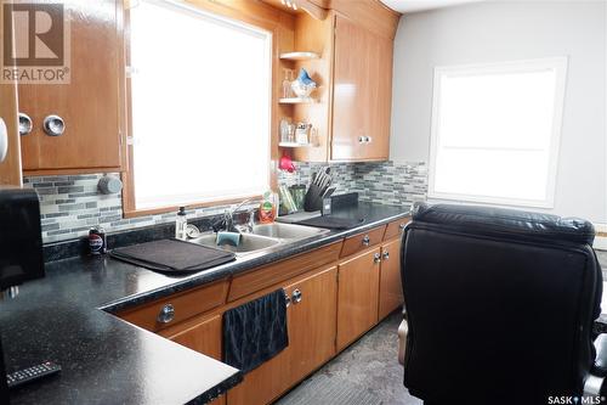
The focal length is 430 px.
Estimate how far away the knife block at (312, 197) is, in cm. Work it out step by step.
Edges: (312, 183), (312, 211)
True size across the line of sight ≈ 20.1 cm
Apparent size = 211 − 183 = 28 px
Distance = focal length × true size / apparent size = 430 × 20.1 / 28 = 308.7 cm
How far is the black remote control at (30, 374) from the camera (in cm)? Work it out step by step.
Edges: (7, 382), (59, 365)
True size across the line of sight ≈ 11.4 cm
Apparent size = √((59 − 7)² + (382 − 365)²) = 55 px
Distance = focal length × true size / apparent size = 430 × 11.4 / 55 = 89.1 cm
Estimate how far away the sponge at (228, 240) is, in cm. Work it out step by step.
Edges: (216, 238), (240, 239)
True size across the line of sight ≈ 13.4 cm
Apparent size = √((240 − 216)² + (239 − 238)²) = 24 px
Distance = focal length × true size / apparent size = 430 × 13.4 / 24 = 240.1 cm
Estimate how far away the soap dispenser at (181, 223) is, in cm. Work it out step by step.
Edges: (182, 206), (180, 239)
True size across the line of sight ≈ 17.4 cm
Apparent size = √((182 − 180)² + (239 − 206)²) = 33 px
Distance = focal length × true size / apparent size = 430 × 17.4 / 33 = 226.7 cm
